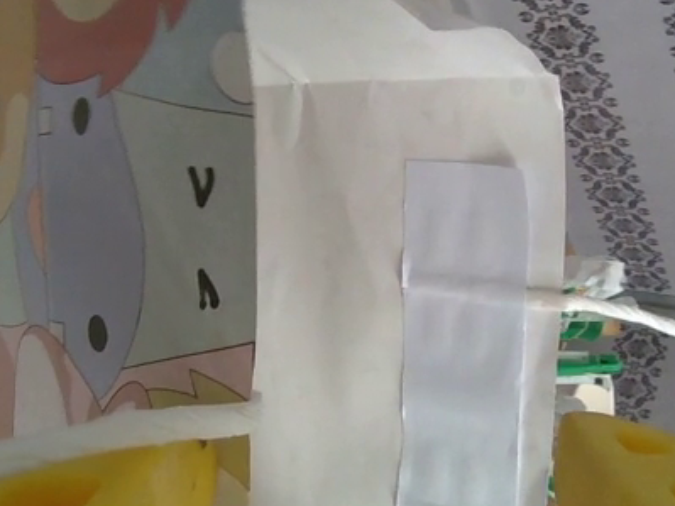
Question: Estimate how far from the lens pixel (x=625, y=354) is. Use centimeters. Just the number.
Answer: 91.1

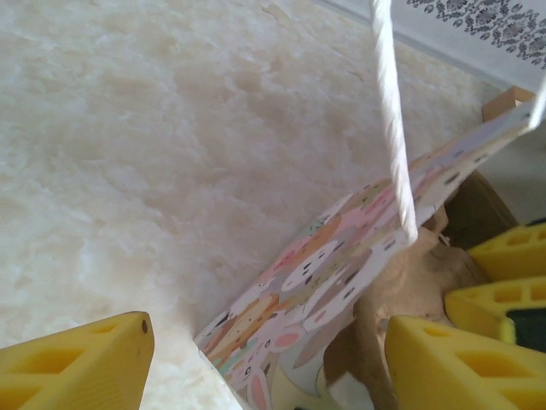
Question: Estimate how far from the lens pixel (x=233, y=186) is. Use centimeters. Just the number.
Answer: 38.2

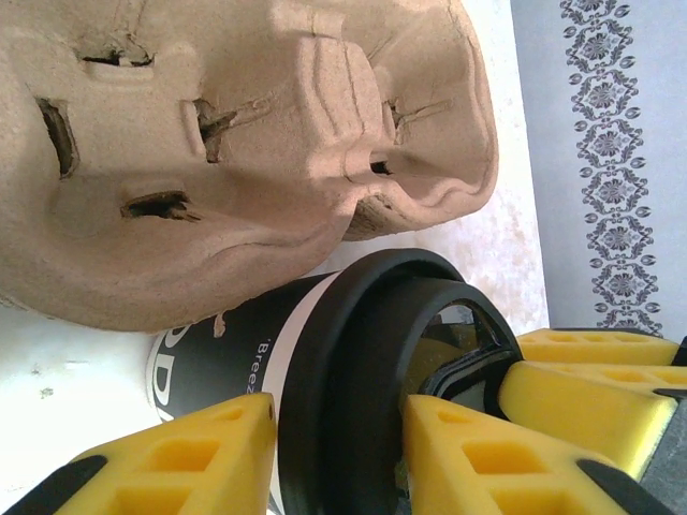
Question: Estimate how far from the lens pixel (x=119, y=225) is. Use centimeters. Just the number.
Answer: 12.1

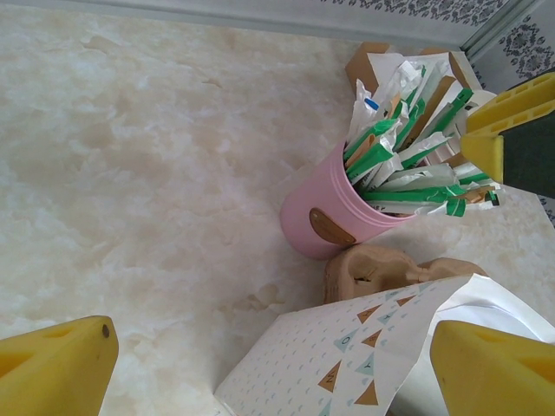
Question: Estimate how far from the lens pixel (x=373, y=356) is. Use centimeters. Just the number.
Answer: 15.4

